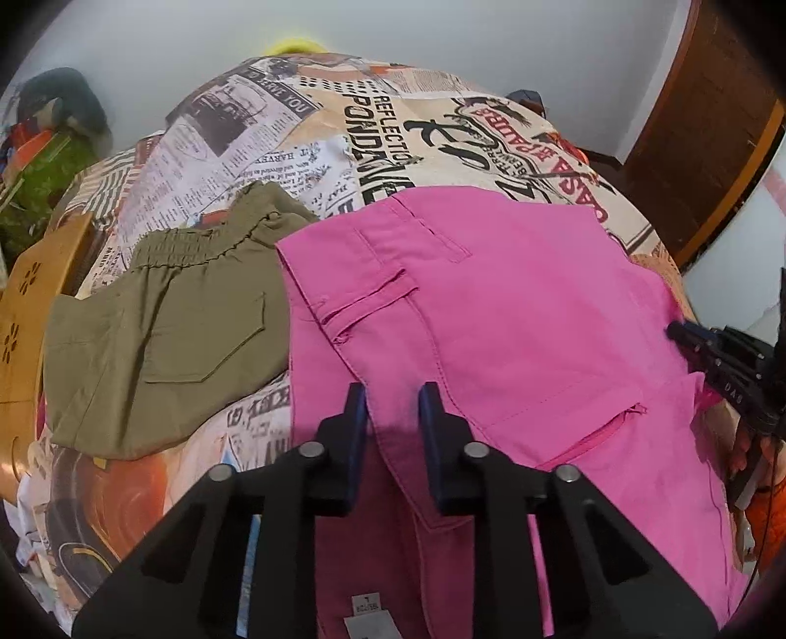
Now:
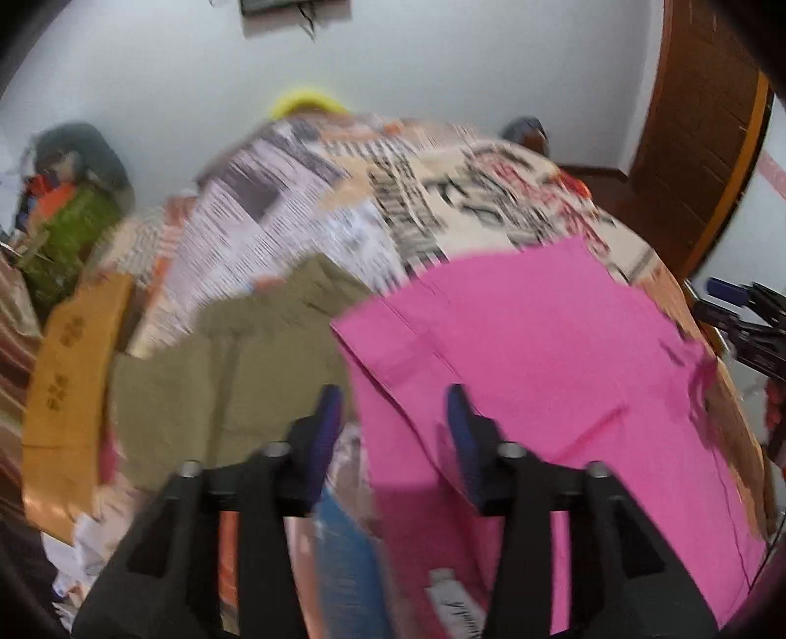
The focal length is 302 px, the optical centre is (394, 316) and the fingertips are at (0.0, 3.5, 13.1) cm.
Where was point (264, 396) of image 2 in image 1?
[188, 340]
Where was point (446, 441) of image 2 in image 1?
[404, 423]
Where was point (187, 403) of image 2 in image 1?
[111, 347]
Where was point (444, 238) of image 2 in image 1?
[418, 174]
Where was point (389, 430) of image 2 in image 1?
[328, 389]
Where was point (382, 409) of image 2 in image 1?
[325, 362]
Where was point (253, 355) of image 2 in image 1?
[184, 292]
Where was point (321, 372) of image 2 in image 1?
[256, 314]
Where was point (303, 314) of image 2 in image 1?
[244, 248]
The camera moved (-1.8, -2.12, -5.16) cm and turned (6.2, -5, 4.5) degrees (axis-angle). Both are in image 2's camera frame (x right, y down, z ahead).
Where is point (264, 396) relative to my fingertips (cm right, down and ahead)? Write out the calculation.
Match in image 1: (188, 340)
Lens distortion: too large to triangulate
Depth by eye ≈ 24.7 cm
Right of the camera ≈ -11.8 cm
Down from the camera ≈ 7.2 cm
Offset = (right, down, depth) - fingertips = (-11.8, 7.2, 24.7) - (0.0, 3.5, 13.1) = (-11.8, 3.7, 11.6) cm
Between the fingers? no
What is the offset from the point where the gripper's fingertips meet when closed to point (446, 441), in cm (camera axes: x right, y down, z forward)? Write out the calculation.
Match in image 1: (404, 423)
Lens distortion: too large to triangulate
Depth by eye ≈ 15.5 cm
Right of the camera ≈ 2.8 cm
Down from the camera ≈ 6.9 cm
Offset = (right, down, depth) - fingertips = (2.8, 6.9, 15.5) - (0.0, 3.5, 13.1) = (2.8, 3.4, 2.4) cm
Between the fingers? no
